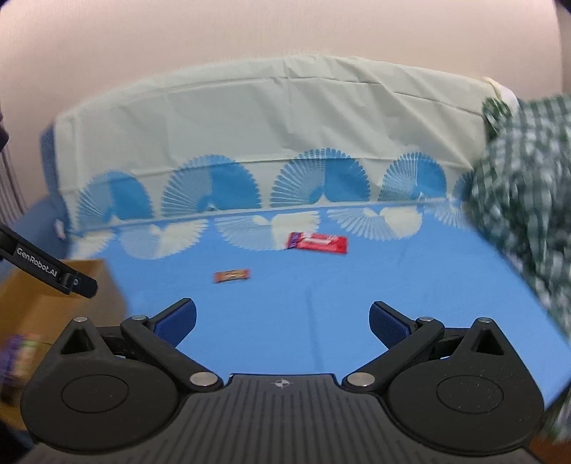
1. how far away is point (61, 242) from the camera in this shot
approximately 24.1 inches
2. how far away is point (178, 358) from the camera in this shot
approximately 2.6 inches
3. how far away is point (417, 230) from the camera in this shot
approximately 25.4 inches
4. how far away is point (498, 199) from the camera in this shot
approximately 20.5 inches
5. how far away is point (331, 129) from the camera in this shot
approximately 25.6 inches
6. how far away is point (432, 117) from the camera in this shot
approximately 25.7 inches
